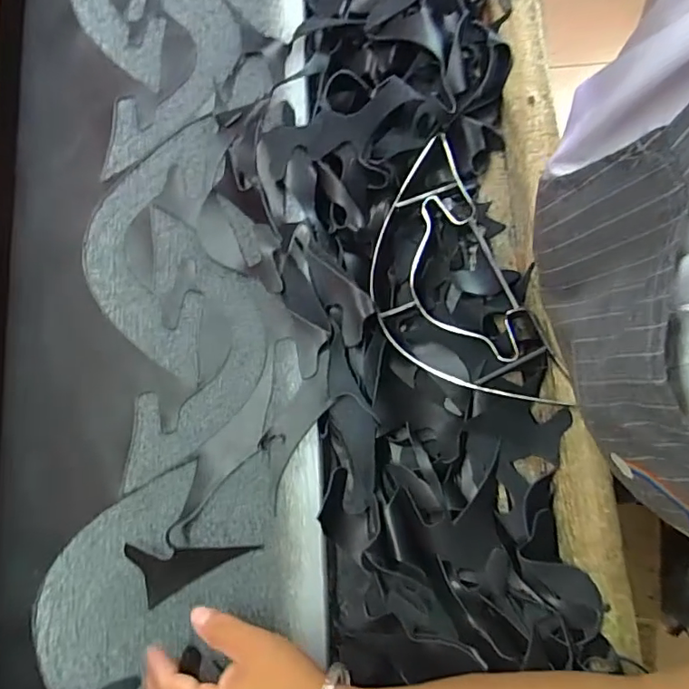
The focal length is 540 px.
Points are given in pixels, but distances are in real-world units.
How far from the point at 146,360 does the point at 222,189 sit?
0.17 metres

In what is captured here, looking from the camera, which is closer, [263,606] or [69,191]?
[263,606]

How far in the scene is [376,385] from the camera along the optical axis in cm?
47.8

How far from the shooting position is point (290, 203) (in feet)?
1.66

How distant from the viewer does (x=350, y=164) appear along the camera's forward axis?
0.49m

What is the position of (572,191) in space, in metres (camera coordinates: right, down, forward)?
(0.117, -0.078, 0.276)

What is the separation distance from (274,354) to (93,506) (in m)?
0.20

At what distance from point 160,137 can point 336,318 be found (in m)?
0.25

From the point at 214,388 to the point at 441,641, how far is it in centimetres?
28.3

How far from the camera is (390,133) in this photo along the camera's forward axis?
501 millimetres

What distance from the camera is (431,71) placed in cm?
52.2

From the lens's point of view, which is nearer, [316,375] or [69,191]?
[316,375]

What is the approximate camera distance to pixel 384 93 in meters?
0.48

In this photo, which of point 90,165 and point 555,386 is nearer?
point 555,386

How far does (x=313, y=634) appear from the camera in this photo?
0.42 m

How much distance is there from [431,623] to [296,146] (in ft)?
1.44

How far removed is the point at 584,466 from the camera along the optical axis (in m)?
0.42

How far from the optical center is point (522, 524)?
43.1cm

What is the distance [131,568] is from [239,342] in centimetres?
21.2

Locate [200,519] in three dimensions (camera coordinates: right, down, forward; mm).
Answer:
(-122, 148, 455)

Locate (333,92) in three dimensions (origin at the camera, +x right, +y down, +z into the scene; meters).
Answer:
(-0.011, -0.242, 0.516)
